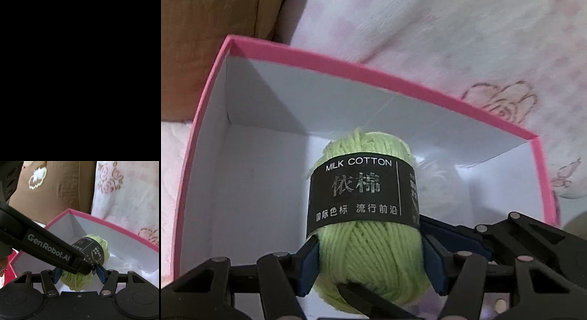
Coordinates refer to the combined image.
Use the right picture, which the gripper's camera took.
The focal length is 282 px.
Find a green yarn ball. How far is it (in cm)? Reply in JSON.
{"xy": [366, 225], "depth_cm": 13.2}
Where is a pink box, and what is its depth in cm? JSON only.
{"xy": [200, 154], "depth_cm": 13.4}
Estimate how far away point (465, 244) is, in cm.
16.0
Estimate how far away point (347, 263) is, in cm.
13.0
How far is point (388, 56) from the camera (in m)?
0.189
